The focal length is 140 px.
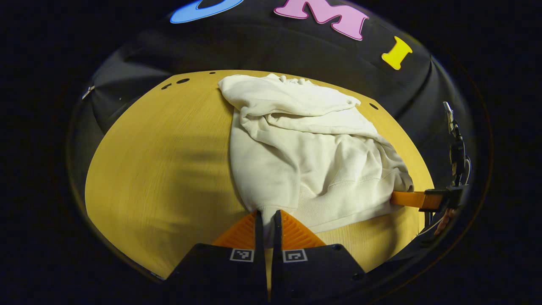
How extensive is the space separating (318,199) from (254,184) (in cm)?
8.0

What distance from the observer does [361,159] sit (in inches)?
7.44

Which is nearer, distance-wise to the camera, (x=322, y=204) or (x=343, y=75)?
(x=322, y=204)

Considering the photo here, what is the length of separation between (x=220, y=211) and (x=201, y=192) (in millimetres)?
36

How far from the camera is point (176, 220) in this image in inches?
4.46

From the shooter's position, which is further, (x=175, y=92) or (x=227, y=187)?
(x=175, y=92)

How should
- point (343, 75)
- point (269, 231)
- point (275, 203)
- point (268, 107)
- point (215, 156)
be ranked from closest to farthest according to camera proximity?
point (269, 231), point (275, 203), point (215, 156), point (268, 107), point (343, 75)

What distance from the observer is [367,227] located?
0.423 feet

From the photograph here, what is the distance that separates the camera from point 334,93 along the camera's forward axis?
1.147 feet

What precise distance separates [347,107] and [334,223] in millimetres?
335

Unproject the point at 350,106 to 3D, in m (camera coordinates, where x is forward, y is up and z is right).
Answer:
(0.320, 0.158, 0.233)

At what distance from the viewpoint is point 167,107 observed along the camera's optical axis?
253mm

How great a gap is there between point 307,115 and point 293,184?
0.16 metres

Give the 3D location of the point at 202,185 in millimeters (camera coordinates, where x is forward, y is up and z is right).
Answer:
(150, -44, -85)

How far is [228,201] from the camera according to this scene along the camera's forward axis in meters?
0.14

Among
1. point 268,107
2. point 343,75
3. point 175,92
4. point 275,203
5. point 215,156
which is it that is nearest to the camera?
point 275,203

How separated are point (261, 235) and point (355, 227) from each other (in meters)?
0.14

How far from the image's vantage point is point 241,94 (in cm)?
23.1

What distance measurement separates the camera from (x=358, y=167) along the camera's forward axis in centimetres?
17.7

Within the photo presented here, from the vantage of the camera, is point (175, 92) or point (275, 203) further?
point (175, 92)

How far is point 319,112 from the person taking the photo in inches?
10.18

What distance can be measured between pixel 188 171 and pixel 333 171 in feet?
0.67

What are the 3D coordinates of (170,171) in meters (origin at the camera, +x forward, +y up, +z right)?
(0.153, -0.028, -0.141)
